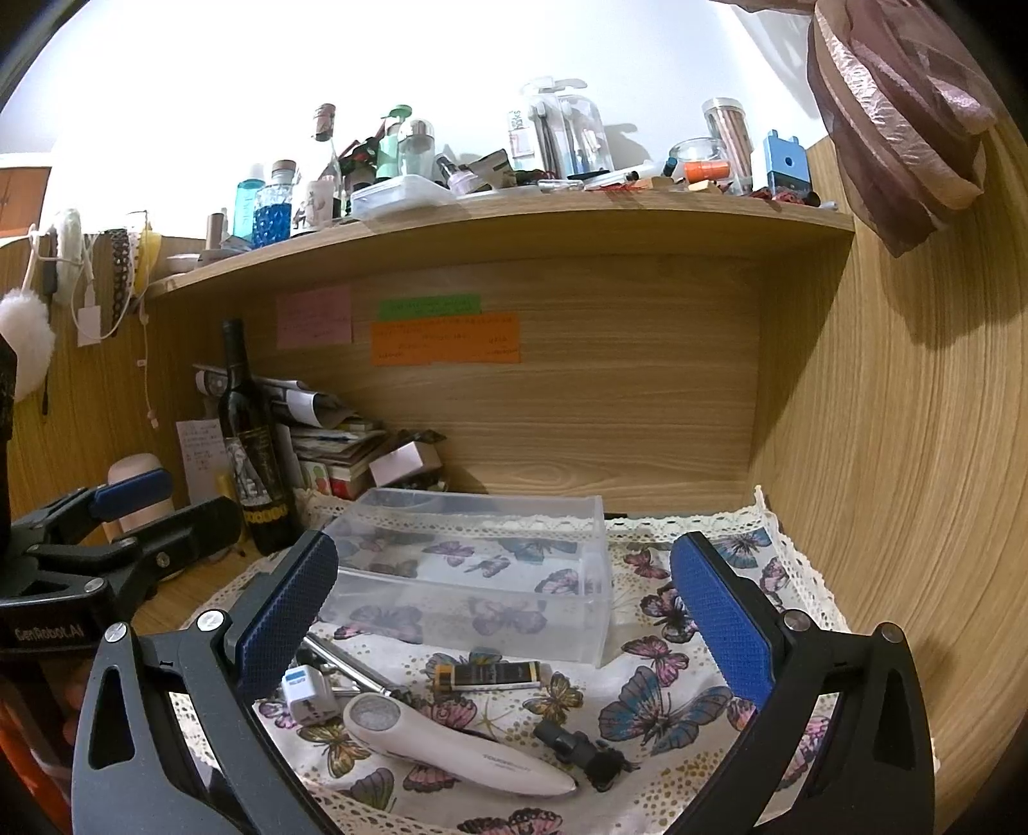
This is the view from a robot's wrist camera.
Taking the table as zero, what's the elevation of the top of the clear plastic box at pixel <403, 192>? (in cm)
35.6

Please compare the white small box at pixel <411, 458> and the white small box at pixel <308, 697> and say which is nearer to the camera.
white small box at pixel <308, 697>

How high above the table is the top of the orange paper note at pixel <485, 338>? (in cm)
24.1

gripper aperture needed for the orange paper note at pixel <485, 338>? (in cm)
5.9

